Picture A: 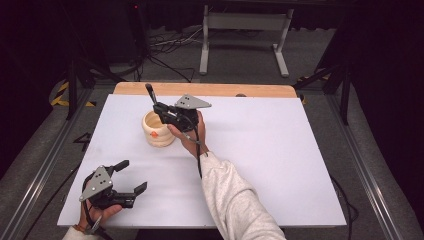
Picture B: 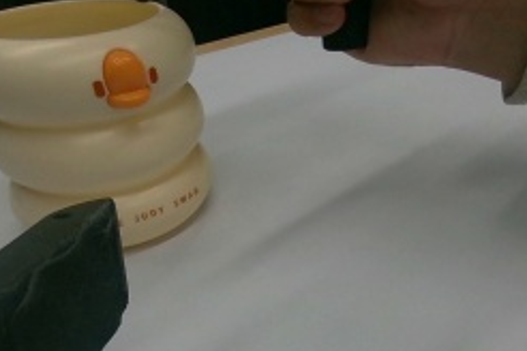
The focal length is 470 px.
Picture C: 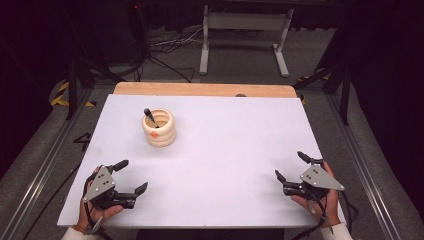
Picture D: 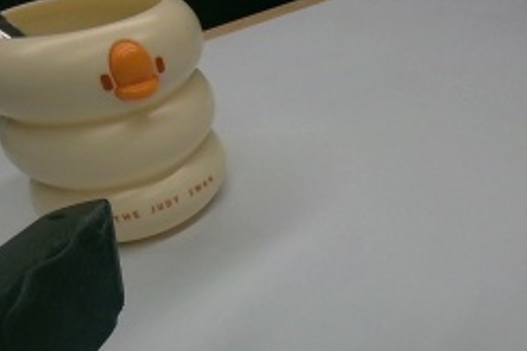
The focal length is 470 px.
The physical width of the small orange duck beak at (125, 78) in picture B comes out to 0.6 inches.
